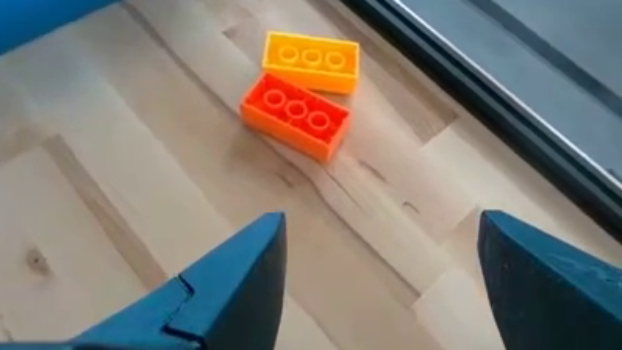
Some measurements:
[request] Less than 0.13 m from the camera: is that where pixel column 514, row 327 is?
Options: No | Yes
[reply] Yes
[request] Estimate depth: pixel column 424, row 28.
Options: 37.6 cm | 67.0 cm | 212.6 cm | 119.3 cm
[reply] 37.6 cm
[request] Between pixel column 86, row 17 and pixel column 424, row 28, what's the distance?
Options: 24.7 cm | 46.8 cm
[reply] 24.7 cm
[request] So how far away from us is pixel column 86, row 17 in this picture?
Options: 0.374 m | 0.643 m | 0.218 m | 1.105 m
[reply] 0.374 m
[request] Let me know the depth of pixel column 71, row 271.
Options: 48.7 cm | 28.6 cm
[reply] 28.6 cm
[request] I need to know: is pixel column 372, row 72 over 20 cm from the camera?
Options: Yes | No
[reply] Yes
